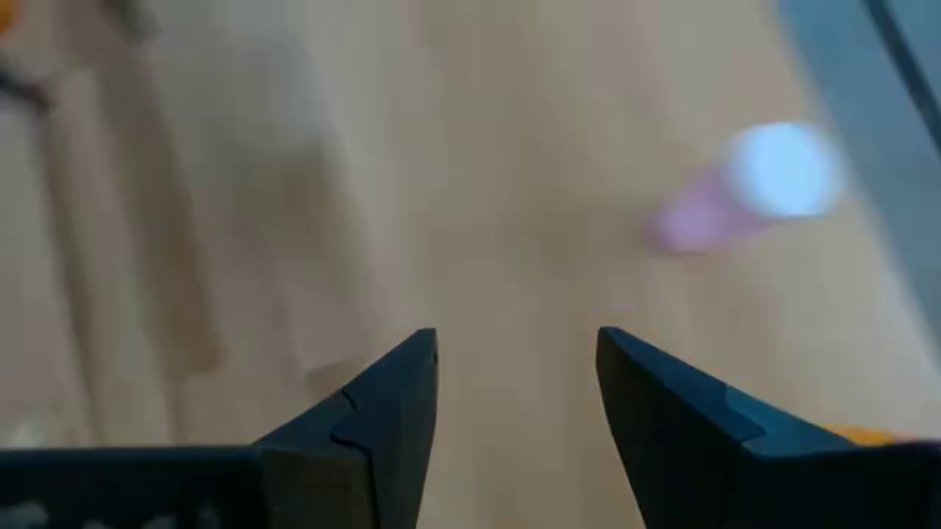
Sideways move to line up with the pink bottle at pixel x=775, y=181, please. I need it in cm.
6.6 cm right.
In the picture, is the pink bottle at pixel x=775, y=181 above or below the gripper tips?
The pink bottle at pixel x=775, y=181 appears above the gripper tips in the picture.
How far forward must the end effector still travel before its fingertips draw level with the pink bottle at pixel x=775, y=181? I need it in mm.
26 mm or so.
